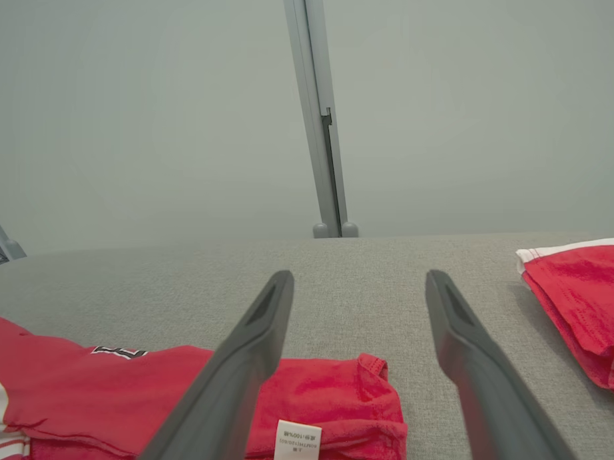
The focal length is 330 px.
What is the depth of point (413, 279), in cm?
36.4
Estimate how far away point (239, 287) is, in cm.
38.1
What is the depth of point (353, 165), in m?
0.743
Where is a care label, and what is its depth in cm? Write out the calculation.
Pixel: (298, 437)
Edge pixels: (275, 440), (319, 445)
Apparent size = √((319 - 275)² + (445 - 440)²) = 44 px
True size ≈ 2.6 cm
Depth = focal length × true size / apparent size = 330 × 2.6 / 44 = 19.5 cm
